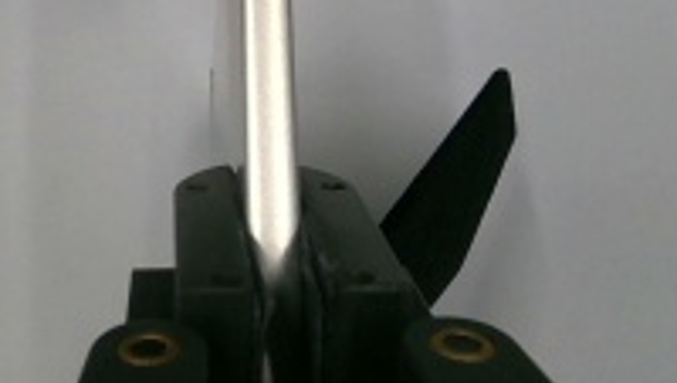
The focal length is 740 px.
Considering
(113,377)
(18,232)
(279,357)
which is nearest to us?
(113,377)

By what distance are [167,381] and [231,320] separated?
0.044 feet

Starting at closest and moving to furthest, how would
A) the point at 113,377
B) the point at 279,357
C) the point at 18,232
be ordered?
the point at 113,377 < the point at 279,357 < the point at 18,232

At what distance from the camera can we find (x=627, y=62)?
10.87 inches

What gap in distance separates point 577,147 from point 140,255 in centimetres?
15.3

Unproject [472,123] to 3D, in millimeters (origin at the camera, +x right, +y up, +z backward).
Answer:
(43, 23, -257)

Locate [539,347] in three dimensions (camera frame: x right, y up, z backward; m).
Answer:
(0.063, -0.050, -0.255)

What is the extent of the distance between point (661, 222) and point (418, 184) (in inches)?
3.19

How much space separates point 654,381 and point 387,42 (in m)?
0.140

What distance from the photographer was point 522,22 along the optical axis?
0.276 m

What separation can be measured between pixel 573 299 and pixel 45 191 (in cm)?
18.2

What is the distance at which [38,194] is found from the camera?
24.8 cm

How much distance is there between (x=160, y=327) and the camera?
7.2 cm

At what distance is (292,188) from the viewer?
0.093m

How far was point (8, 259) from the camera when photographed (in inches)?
9.57

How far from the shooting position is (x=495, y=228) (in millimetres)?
261

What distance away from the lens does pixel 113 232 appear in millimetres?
248

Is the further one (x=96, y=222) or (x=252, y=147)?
(x=96, y=222)

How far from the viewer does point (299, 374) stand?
86 millimetres

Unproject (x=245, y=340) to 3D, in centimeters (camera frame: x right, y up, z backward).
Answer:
(-1.0, -1.6, -7.7)

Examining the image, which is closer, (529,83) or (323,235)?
(323,235)

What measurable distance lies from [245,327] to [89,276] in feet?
0.605

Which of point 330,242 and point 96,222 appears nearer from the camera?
point 330,242
